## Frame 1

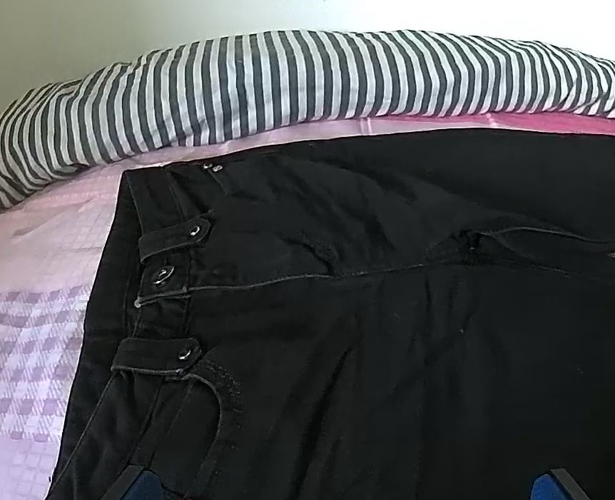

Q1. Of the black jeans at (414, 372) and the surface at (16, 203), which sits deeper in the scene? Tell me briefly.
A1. The farther one is the surface at (16, 203).

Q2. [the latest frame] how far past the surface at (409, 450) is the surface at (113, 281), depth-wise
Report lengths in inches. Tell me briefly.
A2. My estimate is 4.6 inches.

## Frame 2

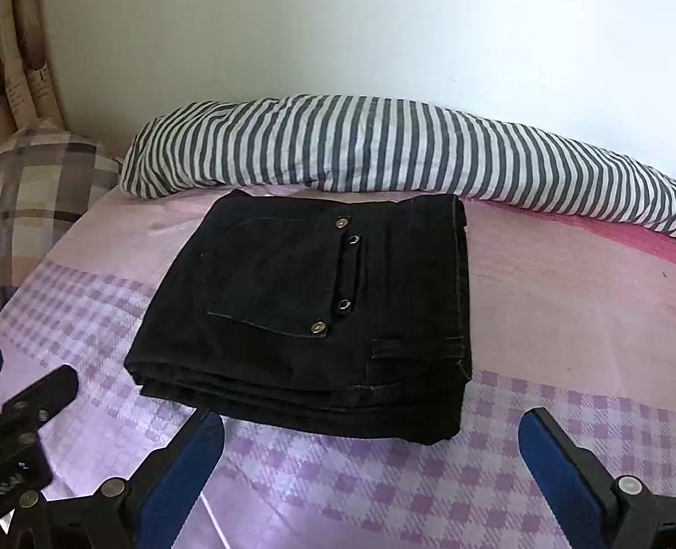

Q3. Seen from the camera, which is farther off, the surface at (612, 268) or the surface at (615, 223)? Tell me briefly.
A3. The surface at (615, 223) is deeper.

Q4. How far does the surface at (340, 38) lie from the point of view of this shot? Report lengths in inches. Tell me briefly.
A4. It's about 18.7 inches away.

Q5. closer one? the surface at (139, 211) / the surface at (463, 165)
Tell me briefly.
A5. That's the surface at (463, 165).

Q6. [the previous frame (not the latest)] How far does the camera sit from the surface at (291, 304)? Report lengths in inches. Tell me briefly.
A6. About 10.8 inches.

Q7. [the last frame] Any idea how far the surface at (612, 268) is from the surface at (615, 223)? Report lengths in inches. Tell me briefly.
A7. They're about 4.7 inches apart.

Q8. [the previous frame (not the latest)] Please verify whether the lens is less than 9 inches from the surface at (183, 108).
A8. no

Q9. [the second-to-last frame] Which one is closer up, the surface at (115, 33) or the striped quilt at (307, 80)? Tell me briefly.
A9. The striped quilt at (307, 80) is in front.

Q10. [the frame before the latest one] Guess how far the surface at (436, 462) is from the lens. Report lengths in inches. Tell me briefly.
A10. About 7.6 inches from the camera.

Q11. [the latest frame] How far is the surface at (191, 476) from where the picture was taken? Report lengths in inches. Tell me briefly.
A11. Roughly 3.1 inches from the viewpoint.

